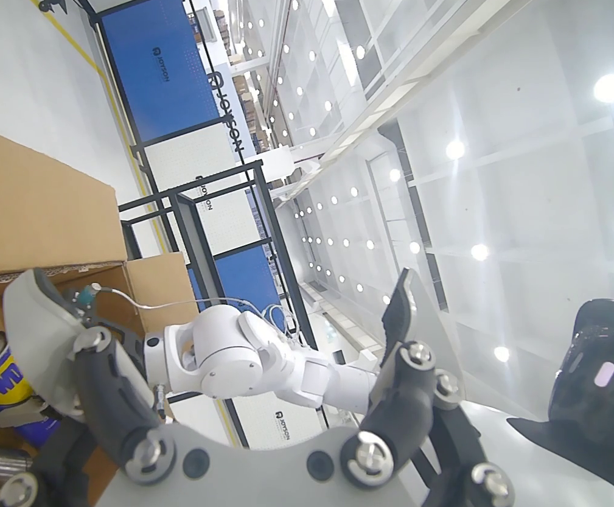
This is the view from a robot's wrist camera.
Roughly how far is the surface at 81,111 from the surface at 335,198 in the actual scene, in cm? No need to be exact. Looks like 586cm.
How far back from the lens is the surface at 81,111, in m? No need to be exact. Roughly 1.96m from the viewpoint.
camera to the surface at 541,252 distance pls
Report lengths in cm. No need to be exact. I'd say 449cm.
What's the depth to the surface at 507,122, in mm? Its depth is about 4551mm.
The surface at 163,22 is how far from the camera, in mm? Roughly 2799mm.
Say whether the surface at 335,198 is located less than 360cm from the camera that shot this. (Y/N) N
